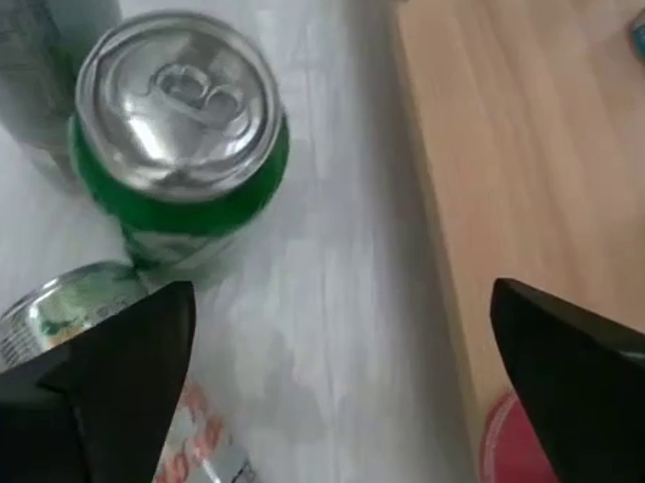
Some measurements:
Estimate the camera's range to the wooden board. 24.5 centimetres
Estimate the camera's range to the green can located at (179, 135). 11.7 centimetres
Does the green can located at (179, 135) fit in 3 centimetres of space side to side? No
